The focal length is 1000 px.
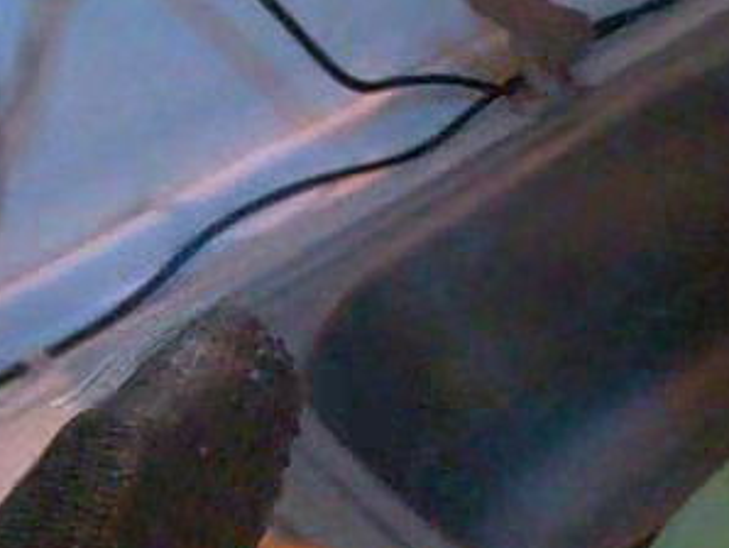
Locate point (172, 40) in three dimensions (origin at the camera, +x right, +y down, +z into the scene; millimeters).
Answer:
(-89, -111, 489)

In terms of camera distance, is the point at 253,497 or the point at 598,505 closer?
the point at 253,497

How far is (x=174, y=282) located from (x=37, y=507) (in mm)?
437

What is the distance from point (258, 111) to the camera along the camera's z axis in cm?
51.8

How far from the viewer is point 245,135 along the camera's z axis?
520 mm

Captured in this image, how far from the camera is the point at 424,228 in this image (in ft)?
1.518

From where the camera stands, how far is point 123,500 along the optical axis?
7.1 cm

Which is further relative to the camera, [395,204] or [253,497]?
[395,204]

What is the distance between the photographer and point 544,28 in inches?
18.95

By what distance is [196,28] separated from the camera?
0.492 m

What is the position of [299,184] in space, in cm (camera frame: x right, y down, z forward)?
(-3.2, -4.6, 52.6)

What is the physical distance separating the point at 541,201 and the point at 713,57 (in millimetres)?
133

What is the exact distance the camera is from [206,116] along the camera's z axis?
50.8cm

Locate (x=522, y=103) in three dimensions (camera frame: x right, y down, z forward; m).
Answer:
(0.087, -0.093, 0.537)

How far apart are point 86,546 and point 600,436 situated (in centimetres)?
45.6

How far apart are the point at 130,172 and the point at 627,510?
0.956 feet

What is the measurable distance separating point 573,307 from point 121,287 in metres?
0.221

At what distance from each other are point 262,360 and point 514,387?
0.397 metres

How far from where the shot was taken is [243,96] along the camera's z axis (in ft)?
1.684

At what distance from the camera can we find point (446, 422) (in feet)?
1.492
